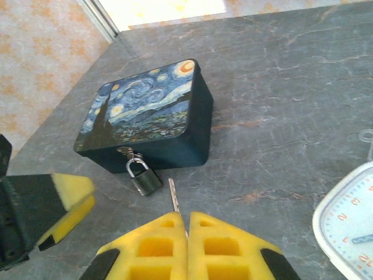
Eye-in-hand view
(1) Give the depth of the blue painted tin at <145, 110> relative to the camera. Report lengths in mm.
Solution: It's roughly 285 millimetres from the lens.
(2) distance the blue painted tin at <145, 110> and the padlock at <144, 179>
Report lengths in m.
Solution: About 0.089 metres.
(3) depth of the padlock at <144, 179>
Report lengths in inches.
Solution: Close to 11.7 inches.
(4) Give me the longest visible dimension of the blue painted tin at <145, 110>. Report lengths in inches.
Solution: 7.4 inches, roughly.
